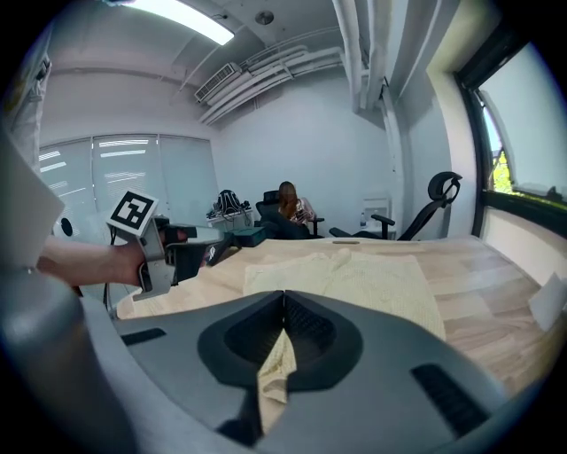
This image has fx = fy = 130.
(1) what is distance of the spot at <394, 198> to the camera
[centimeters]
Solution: The spot at <394, 198> is at a depth of 123.9 centimeters.
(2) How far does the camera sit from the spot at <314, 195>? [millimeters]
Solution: The estimated depth of the spot at <314, 195> from the camera is 1934 millimeters.
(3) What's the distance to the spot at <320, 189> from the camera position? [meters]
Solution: The spot at <320, 189> sits 1.876 meters from the camera.
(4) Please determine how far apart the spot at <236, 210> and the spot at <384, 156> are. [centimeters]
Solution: The actual distance between the spot at <236, 210> and the spot at <384, 156> is close to 233.8 centimeters.
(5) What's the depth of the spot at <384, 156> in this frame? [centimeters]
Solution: From the lens, the spot at <384, 156> is about 138.3 centimeters away.
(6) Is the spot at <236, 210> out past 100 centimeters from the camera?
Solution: Yes
